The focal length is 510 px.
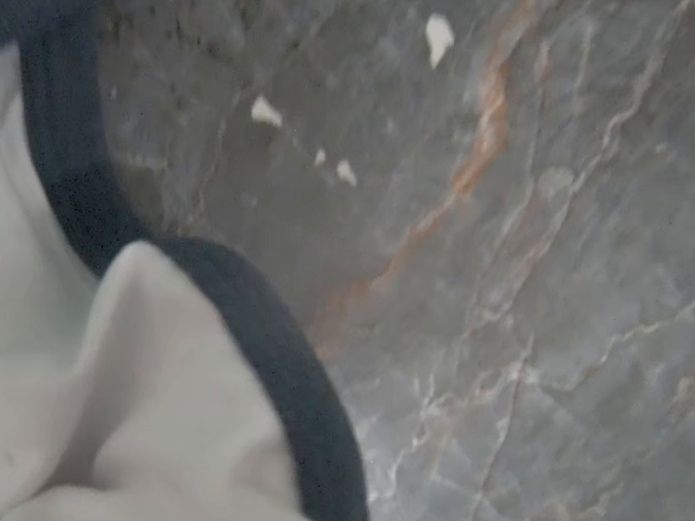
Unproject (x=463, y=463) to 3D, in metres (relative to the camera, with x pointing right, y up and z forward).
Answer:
(0.030, -0.053, 0.150)

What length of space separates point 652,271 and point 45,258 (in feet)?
0.53

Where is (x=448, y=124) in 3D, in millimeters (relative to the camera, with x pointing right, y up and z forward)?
(23, 31, 145)

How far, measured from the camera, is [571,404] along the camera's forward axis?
0.16 meters

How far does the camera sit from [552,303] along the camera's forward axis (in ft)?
0.52

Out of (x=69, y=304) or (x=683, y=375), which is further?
(x=683, y=375)

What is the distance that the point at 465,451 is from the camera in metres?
0.15

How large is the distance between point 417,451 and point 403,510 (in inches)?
0.62

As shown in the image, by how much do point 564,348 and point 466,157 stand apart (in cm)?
5.7

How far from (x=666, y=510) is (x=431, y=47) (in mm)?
143

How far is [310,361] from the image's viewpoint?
0.13m

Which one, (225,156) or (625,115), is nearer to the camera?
(225,156)

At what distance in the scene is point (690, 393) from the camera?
17.8 centimetres

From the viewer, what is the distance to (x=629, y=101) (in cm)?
16.6

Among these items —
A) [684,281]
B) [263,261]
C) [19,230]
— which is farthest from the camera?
[684,281]

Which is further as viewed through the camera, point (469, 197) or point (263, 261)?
point (469, 197)

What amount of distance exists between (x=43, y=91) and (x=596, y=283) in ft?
0.49

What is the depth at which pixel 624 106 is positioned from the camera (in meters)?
0.17

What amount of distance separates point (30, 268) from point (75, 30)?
51 mm

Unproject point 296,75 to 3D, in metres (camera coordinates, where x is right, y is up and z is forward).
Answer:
(-0.014, 0.041, 0.129)

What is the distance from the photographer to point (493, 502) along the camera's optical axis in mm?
154

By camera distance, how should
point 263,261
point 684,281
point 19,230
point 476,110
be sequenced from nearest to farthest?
point 19,230 < point 263,261 < point 476,110 < point 684,281

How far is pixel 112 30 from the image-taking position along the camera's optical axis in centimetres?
11.1
